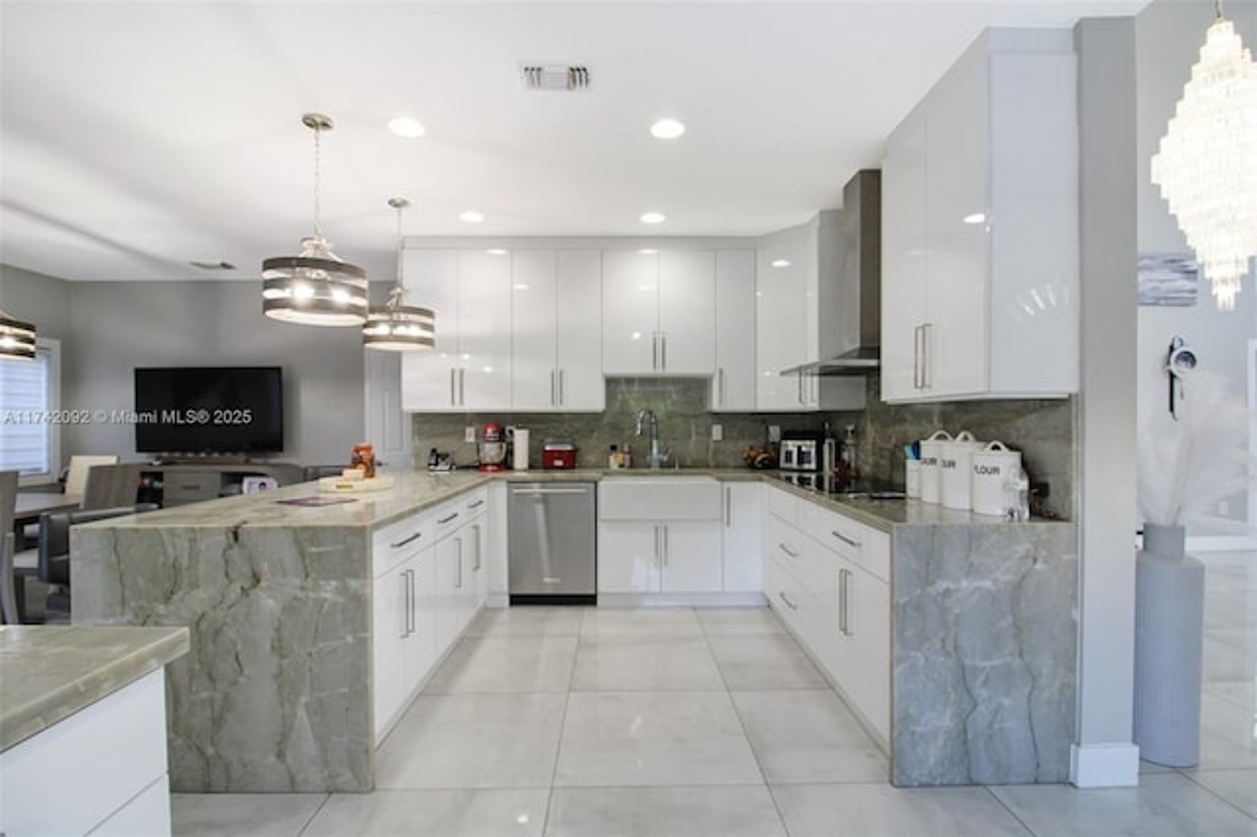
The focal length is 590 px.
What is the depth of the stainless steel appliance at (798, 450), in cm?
423.4
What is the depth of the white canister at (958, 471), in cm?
241.0
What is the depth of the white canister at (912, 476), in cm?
276.4
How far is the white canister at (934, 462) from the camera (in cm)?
259.0
